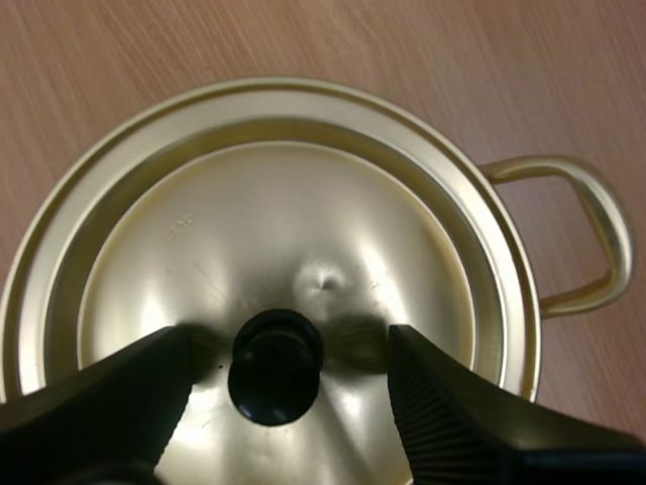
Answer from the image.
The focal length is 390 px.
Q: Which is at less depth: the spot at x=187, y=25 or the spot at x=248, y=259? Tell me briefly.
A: The spot at x=248, y=259 is closer to the camera.
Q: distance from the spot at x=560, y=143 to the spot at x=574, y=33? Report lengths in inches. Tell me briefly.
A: The distance is about 2.3 in.
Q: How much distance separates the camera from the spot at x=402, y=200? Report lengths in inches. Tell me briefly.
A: I'd estimate 5.3 in.
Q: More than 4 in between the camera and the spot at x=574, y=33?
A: yes
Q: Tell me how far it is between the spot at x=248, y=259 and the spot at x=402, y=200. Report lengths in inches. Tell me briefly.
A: My estimate is 2.2 in.
